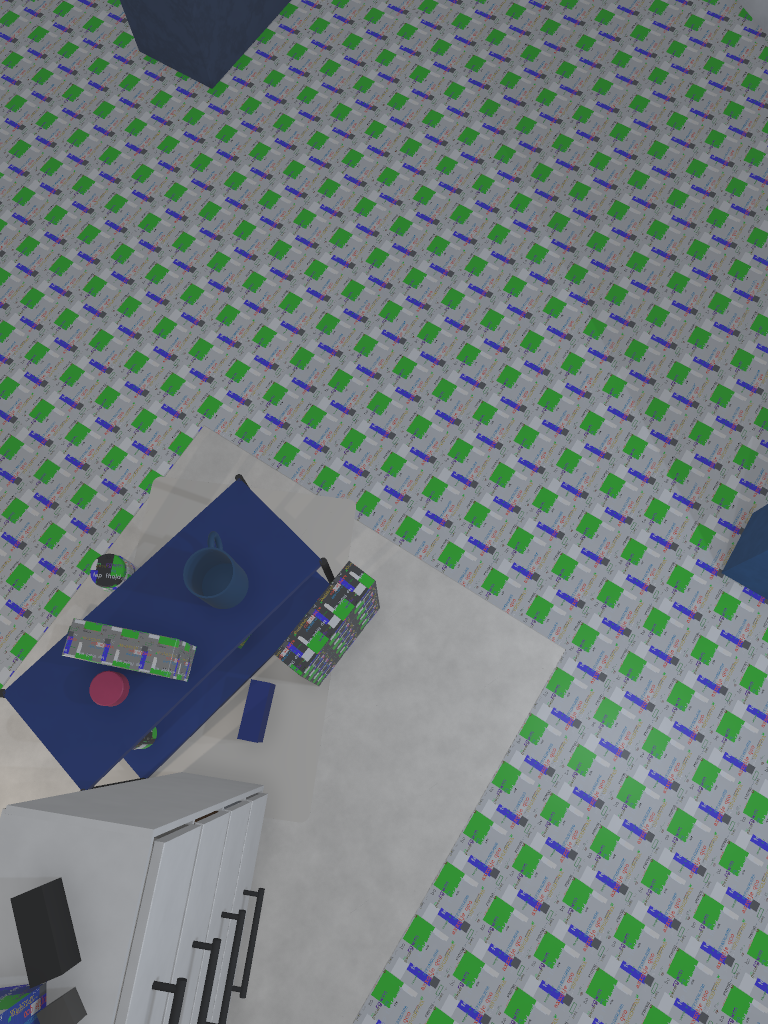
The spot at [259, 799] and the cylinder at [109, 688] sit about 0.35 m from each other.
In camera coordinates, the spot at [259, 799] has a depth of 1.27 m.
Straight-line distance, the box at [129, 649] to the block at [45, 932]: 0.42 m.
From the viewpoint of this photo, the block at [45, 932] is 0.69 m away.
From the camera, the spot at [492, 978] is more distant than the cylinder at [109, 688] by 0.84 m.
Subtracting the depth of the spot at [244, 898] from that of the spot at [195, 0] gives 1.29 m.
The estimated depth of the box at [129, 649] from the camera is 1.06 m.
From the viewpoint of this photo, the spot at [304, 647] is 1.17 m away.
